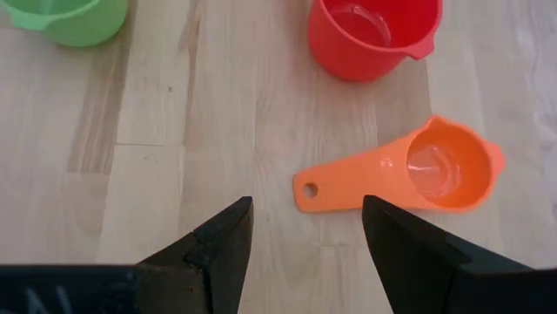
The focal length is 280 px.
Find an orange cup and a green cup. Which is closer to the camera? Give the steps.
Orange cup: at (433, 170), depth ≈ 20.3 cm
Green cup: at (78, 23), depth ≈ 17.1 cm
Comparison: 17.1 < 20.3
Answer: green cup
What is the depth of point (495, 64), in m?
0.242
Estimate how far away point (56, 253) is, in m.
0.169
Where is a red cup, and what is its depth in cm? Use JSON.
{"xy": [366, 33], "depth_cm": 22.7}
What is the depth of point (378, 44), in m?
0.225
